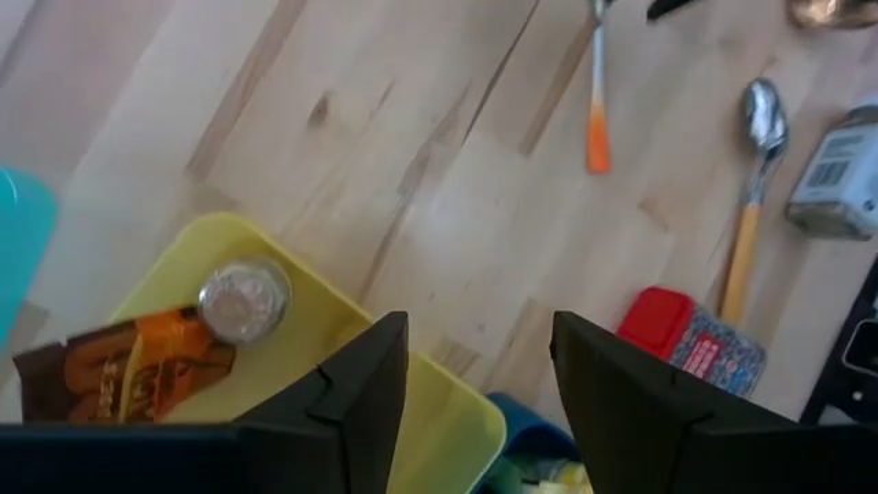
If the brown-orange snack packet at (131, 362) slid sideways at a constant speed, which way, left or right, would get it out of the photo sooner?
A. right
B. left
B. left
After turning this image 90 degrees to the right, is the brown-orange snack packet at (131, 362) in the top or bottom half?
A. bottom
B. top
B. top
